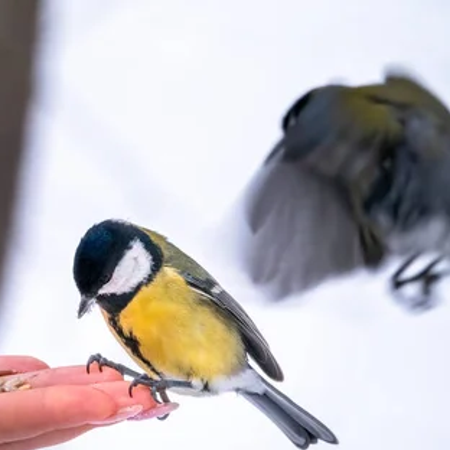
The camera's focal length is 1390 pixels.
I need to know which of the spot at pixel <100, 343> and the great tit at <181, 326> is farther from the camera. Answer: The spot at pixel <100, 343>
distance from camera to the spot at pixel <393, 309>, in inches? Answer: 25.1 in
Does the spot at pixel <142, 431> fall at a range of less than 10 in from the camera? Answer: Nope
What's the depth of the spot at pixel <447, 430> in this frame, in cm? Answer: 64.3 cm
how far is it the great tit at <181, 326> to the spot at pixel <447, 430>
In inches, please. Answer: 7.4 in
